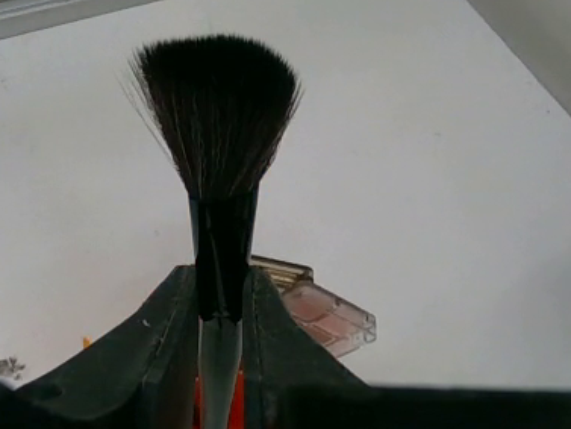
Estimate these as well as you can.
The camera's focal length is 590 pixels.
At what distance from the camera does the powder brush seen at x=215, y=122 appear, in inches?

Roughly 4.0 in from the viewpoint.

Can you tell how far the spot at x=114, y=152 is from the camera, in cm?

Depth: 46.7 cm.

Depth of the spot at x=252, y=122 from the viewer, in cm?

It's 10.4 cm away.

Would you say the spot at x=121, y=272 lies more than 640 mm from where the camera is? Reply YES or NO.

NO

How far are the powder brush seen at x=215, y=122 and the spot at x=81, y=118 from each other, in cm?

Looks like 40.5 cm.

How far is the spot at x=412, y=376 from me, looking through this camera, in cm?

The camera is 45.8 cm from the spot at x=412, y=376.

